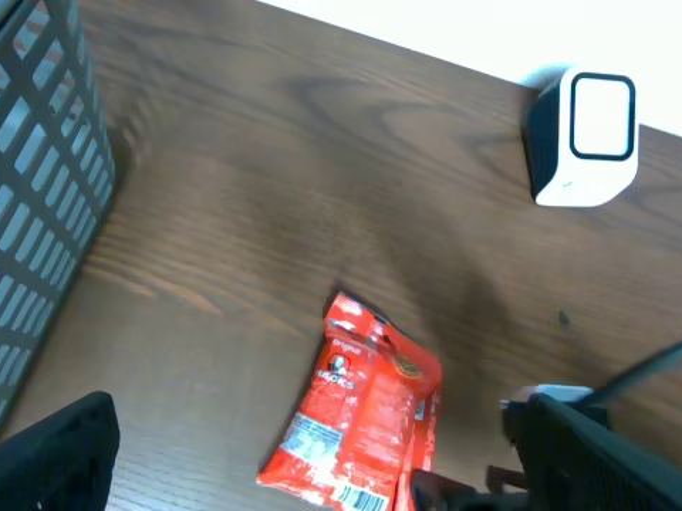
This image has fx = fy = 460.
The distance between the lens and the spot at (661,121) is 57.5 centimetres.
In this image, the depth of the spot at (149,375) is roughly 37.9 centimetres.
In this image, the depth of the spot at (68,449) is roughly 7.7 centimetres.
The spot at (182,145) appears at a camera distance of 44.7 centimetres.
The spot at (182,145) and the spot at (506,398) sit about 39.5 centimetres from each other.
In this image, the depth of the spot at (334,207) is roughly 46.2 centimetres.
